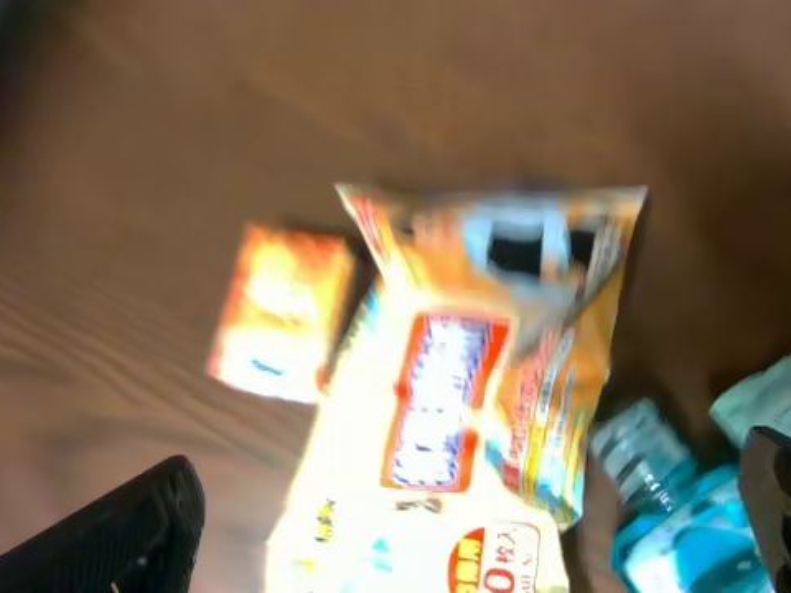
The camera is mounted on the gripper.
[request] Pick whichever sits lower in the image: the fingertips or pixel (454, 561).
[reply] pixel (454, 561)
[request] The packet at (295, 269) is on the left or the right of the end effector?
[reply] left
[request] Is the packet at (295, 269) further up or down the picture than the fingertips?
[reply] up
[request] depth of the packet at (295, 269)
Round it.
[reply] approximately 24cm
